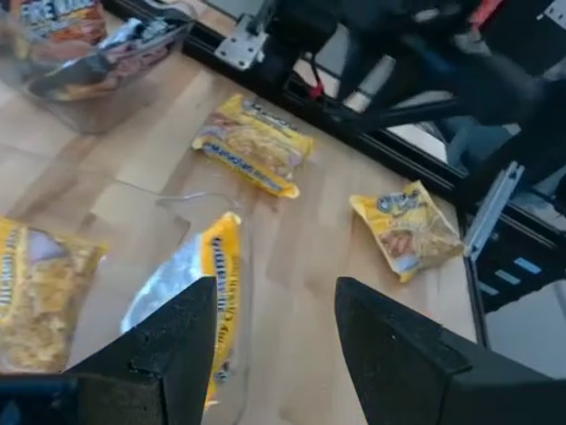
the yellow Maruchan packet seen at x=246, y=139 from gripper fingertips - 366 millimeters
